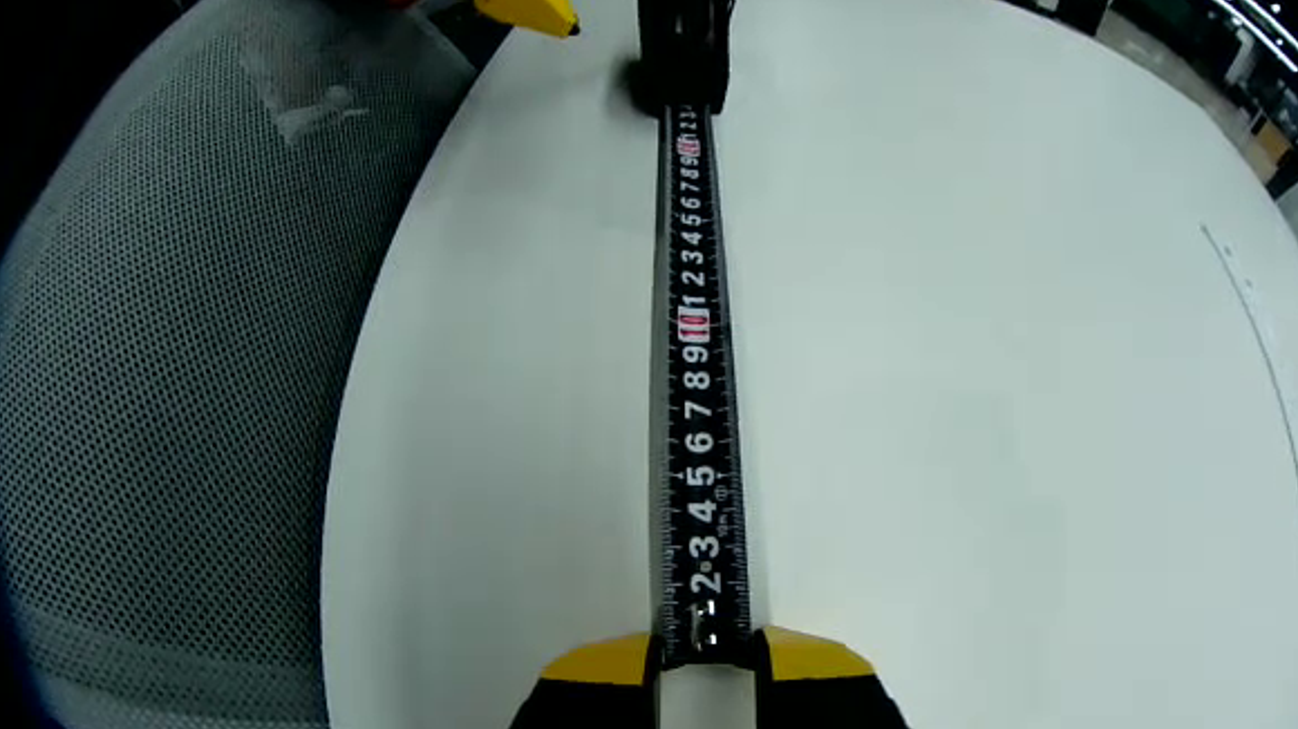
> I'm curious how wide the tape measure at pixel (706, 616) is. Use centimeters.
2.3 cm
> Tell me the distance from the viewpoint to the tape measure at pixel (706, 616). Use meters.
0.115 m
